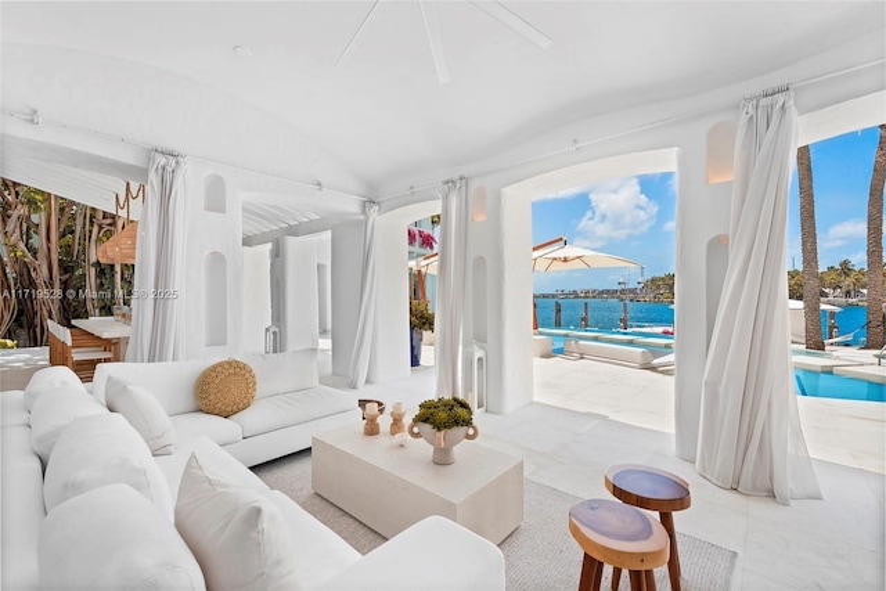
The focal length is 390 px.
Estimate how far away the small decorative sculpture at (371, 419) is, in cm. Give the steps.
Endpoints: (372, 402), (371, 436)
Physical size ≈ 21.7 cm
Size in pixels = √((372 - 371)² + (436 - 402)²) = 34 px
Distance = focal length · physical size / size in pixels = 390 · 21.7 / 34 = 248.9 cm
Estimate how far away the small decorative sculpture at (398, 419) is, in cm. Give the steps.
Endpoints: (397, 402), (397, 435)
Physical size ≈ 20.6 cm
Size in pixels = 435 - 402 = 33 px
Distance = focal length · physical size / size in pixels = 390 · 20.6 / 33 = 243.5 cm
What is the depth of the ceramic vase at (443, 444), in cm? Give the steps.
Endpoints: (407, 431), (479, 433)
Physical size ≈ 37.0 cm
Size in pixels = √((479 - 407)² + (433 - 431)²) = 72 px
Distance = focal length · physical size / size in pixels = 390 · 37.0 / 72 = 200.4 cm
